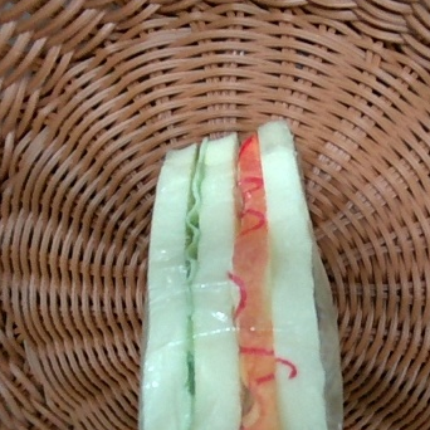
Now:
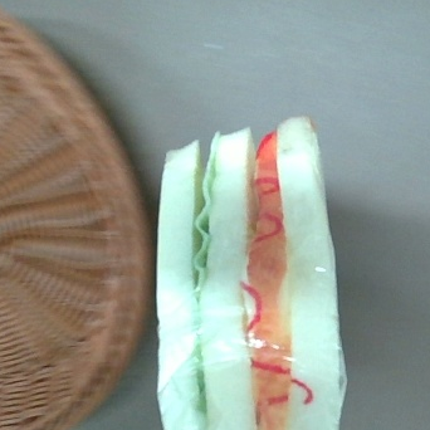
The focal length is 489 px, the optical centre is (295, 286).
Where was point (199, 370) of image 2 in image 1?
moved
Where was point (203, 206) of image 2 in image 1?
moved
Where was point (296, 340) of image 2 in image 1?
moved
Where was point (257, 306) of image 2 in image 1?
moved
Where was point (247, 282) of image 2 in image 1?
moved
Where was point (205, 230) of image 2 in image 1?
moved
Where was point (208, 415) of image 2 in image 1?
moved
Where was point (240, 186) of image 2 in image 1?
moved
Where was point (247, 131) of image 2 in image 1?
moved
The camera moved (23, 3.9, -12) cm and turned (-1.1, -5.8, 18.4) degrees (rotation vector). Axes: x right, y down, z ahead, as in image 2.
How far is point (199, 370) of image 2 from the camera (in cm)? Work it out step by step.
Same point in image 1: it moved, so can't triangulate
Depth by eye ≈ 12.1 cm
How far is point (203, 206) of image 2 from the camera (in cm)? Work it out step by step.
Same point in image 1: it moved, so can't triangulate
Depth by eye ≈ 14.3 cm
